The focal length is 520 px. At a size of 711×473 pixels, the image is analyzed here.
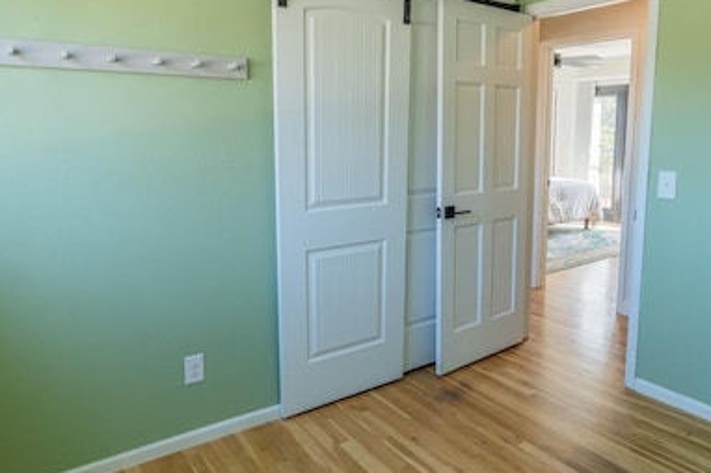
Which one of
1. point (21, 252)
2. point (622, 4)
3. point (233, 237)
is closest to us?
point (21, 252)

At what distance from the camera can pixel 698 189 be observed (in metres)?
2.29

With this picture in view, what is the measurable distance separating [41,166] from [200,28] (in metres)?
0.77

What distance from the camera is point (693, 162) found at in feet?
7.53

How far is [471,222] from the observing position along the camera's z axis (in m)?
2.88

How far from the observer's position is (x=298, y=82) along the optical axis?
226 centimetres

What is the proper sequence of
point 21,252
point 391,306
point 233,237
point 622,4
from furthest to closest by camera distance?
1. point 622,4
2. point 391,306
3. point 233,237
4. point 21,252

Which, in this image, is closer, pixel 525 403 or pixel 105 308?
pixel 105 308

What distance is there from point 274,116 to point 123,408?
4.36ft

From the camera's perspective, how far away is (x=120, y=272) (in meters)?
2.09

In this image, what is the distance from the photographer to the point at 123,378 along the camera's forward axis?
2.18 m

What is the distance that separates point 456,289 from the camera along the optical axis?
2904 millimetres

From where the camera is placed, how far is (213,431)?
7.89ft

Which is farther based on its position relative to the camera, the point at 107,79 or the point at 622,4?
the point at 622,4

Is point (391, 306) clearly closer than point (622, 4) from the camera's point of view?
Yes

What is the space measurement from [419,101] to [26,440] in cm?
219

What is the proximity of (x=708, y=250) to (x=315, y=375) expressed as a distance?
1952 mm

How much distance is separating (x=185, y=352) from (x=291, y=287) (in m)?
0.51

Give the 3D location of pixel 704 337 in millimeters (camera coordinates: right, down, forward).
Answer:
(1664, 480, 2363)

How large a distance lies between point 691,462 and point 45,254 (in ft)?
8.66

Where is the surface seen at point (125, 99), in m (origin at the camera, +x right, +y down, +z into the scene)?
(-0.85, -0.52, 1.99)

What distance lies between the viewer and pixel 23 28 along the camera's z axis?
5.90 ft

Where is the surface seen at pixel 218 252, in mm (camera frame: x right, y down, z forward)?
(-572, 60, 2278)
